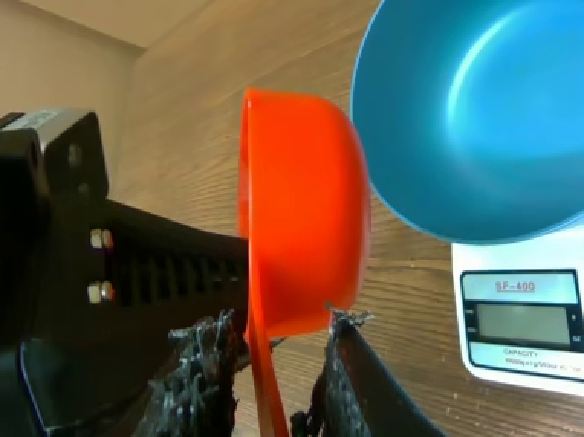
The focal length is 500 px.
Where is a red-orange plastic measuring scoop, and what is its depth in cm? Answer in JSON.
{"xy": [304, 220], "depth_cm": 10.6}
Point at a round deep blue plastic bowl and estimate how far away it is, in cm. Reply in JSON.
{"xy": [534, 58], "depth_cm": 27.3}
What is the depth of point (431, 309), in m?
0.34
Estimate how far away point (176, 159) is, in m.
0.69
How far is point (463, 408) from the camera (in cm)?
30.6
